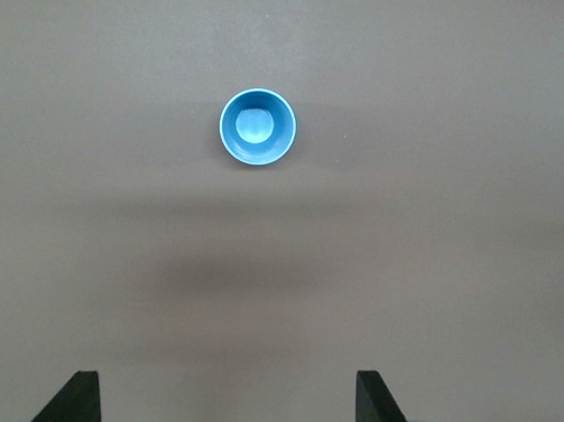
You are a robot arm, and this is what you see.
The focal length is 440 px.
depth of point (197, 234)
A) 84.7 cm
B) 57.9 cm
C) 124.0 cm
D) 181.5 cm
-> B
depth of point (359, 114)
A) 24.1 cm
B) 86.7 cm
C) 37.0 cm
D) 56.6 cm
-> D
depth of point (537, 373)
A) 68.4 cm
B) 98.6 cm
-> A
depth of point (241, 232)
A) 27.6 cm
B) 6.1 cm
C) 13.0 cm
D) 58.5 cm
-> D
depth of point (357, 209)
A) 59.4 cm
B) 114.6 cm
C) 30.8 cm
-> A
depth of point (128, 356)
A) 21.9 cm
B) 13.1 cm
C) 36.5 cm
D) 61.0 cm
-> D
